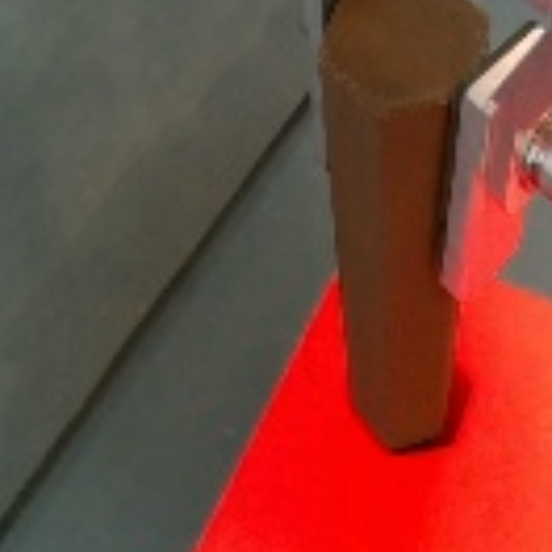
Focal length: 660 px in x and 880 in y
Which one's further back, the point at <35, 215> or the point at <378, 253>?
the point at <35, 215>
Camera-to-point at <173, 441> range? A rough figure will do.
265 mm
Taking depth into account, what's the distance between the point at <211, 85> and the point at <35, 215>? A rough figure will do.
96 mm
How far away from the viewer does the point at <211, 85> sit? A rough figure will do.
325 mm
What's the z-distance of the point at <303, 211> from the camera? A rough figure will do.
321 mm
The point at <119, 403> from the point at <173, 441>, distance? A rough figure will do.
29 mm
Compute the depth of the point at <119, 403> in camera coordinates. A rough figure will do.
279 mm
